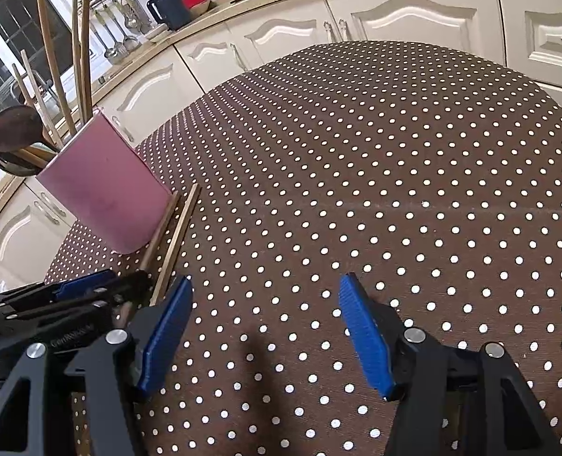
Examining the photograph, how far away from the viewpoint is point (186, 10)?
3.559 ft

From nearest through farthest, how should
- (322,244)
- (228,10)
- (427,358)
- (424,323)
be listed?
(427,358), (424,323), (322,244), (228,10)

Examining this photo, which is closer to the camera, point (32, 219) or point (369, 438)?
point (369, 438)

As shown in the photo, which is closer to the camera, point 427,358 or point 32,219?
point 427,358

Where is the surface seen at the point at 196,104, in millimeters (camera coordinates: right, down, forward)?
(-127, -185, 399)

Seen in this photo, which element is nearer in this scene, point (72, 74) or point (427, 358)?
point (427, 358)

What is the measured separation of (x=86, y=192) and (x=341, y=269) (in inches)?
7.34

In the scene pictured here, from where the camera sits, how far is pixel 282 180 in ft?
0.67

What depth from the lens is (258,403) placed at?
0.12m

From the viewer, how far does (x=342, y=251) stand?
0.496 feet

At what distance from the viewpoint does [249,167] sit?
0.23m

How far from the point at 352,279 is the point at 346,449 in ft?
0.24

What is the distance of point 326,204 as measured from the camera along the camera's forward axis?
6.91 inches

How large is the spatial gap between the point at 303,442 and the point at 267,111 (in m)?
0.28

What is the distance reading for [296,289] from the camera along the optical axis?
15.0cm

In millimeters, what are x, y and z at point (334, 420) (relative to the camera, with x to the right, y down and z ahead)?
(23, 81, 101)

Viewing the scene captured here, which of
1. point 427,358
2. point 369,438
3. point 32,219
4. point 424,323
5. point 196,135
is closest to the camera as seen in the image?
point 427,358

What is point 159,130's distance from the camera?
39.5 centimetres

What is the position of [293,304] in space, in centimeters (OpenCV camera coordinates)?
(0.6, 3.9, 14.4)

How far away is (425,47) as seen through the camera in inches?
9.55

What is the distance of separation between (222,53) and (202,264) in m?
0.98

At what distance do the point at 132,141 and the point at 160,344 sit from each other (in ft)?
3.91

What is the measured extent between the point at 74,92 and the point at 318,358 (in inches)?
69.01
